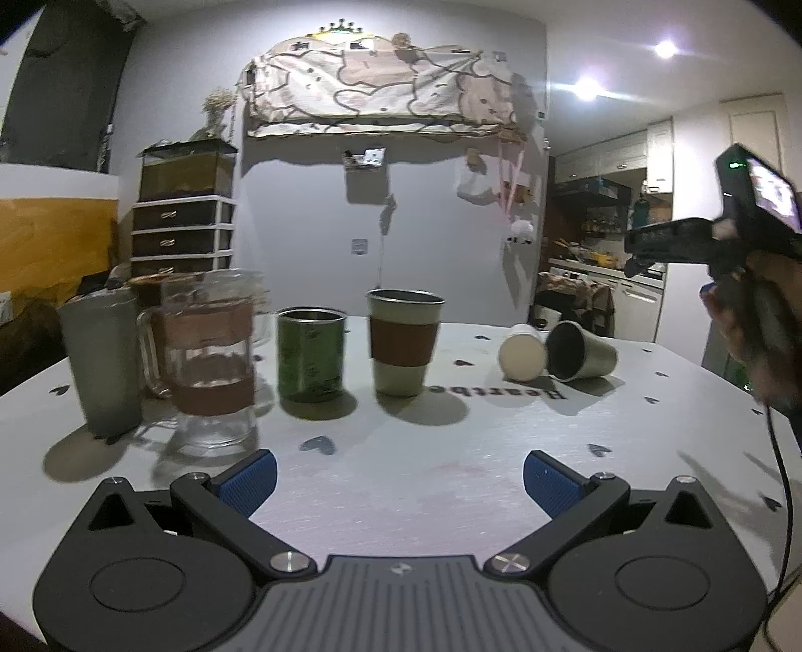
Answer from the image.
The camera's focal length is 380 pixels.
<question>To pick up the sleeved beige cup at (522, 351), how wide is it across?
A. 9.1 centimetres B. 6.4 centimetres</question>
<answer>B</answer>
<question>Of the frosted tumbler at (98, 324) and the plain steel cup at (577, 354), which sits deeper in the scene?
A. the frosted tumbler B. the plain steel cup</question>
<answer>B</answer>
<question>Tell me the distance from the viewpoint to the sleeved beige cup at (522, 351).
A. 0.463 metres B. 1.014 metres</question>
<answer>A</answer>
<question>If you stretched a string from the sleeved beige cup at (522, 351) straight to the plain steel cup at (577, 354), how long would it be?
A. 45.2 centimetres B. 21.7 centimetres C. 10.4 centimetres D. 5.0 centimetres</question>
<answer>C</answer>
